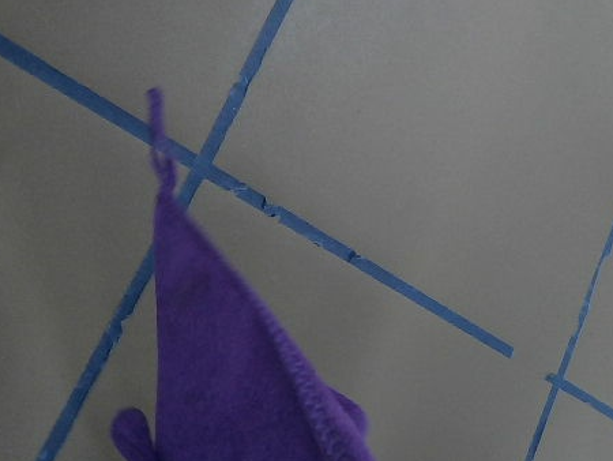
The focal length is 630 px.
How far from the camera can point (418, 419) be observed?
495mm

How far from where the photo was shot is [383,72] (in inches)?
17.94

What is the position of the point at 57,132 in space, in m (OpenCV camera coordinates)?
(-0.134, -0.053, 0.351)

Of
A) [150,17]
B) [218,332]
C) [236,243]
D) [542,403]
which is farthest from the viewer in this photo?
[542,403]

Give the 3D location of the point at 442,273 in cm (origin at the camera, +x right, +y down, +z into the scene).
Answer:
(10.7, 3.4, 49.7)

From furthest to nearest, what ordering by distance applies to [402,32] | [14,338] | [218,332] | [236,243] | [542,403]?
[542,403], [402,32], [236,243], [14,338], [218,332]

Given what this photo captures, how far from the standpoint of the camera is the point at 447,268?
50.0cm

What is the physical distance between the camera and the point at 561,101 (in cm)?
55.5

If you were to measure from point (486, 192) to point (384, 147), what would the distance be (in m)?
0.111

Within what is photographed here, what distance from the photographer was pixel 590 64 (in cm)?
57.2

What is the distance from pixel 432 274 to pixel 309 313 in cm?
11.3

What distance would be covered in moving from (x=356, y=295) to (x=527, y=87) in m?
0.240

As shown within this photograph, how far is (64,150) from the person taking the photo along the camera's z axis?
35.4 cm

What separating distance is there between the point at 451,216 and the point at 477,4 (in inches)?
6.65

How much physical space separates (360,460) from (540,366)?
438mm

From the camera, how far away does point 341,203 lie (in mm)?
445

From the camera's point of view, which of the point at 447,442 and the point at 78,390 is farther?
the point at 447,442

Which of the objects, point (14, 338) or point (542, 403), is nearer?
point (14, 338)

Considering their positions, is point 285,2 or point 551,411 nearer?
point 285,2

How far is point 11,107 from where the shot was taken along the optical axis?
33.9 centimetres

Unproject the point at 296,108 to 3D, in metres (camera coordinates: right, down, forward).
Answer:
(-0.007, -0.081, 0.423)

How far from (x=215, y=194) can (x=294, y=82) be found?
0.304 ft

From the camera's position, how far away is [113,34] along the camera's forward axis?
1.188ft
